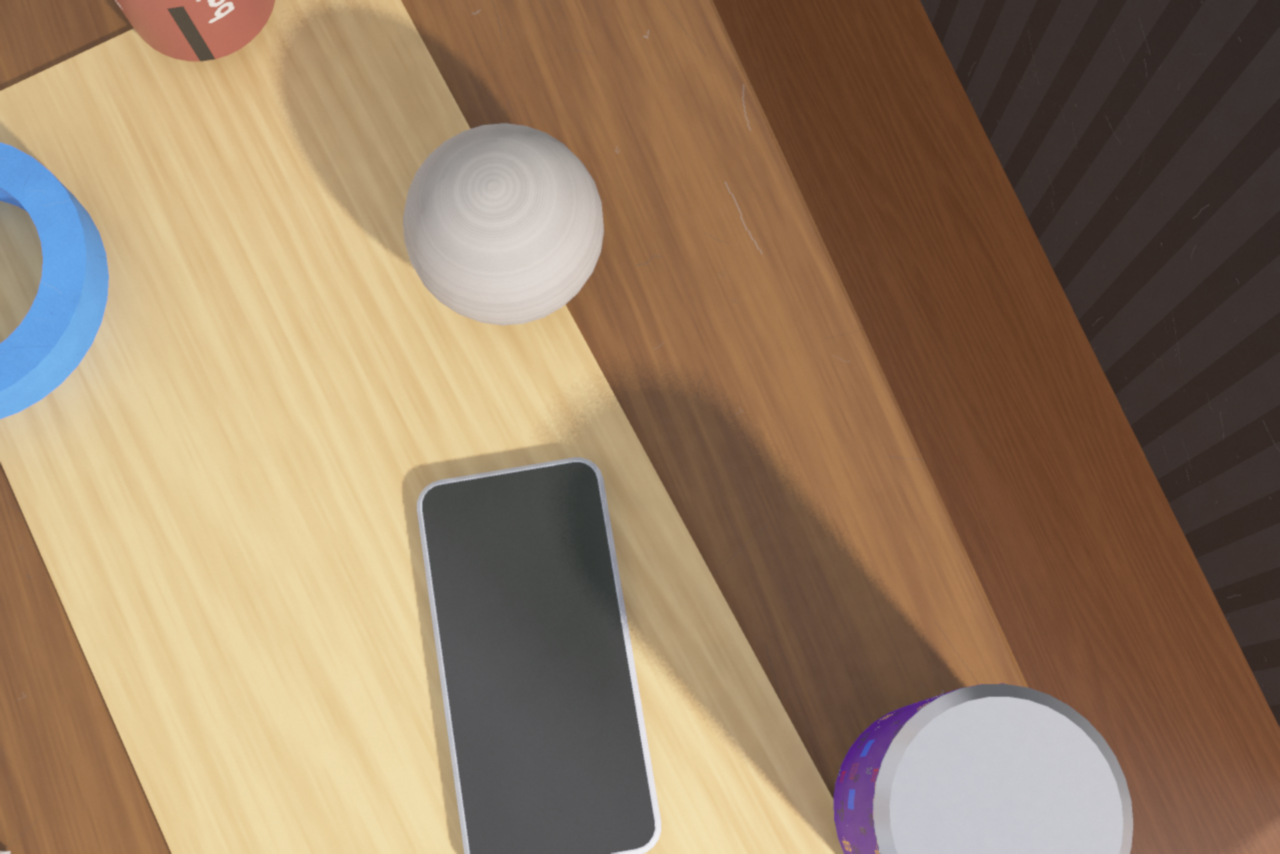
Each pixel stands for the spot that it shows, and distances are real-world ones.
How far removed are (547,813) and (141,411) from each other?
0.21m

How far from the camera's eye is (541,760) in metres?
0.53

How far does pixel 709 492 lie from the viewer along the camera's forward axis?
566mm

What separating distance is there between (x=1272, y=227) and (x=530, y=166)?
0.62 m

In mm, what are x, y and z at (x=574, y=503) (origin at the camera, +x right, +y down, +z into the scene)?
(-24, 28, 555)

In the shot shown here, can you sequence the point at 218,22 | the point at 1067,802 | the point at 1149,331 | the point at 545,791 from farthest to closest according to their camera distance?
the point at 1149,331 > the point at 218,22 > the point at 545,791 > the point at 1067,802

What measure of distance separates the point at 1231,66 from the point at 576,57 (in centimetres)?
50.8

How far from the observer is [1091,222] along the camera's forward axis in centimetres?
121.3

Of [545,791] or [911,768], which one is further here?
[545,791]

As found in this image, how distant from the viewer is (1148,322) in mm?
1182

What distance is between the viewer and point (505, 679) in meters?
0.54

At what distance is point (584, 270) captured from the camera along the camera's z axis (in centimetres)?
53.9

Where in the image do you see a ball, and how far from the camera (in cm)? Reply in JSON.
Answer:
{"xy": [503, 224], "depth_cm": 51.4}

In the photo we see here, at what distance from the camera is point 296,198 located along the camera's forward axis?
23.32 inches

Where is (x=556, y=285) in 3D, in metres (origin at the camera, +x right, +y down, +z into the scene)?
(-0.029, -0.050, 0.531)

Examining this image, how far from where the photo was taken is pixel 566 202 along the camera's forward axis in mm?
523

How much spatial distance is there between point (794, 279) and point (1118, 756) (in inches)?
31.31

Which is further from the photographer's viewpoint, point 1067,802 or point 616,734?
point 616,734
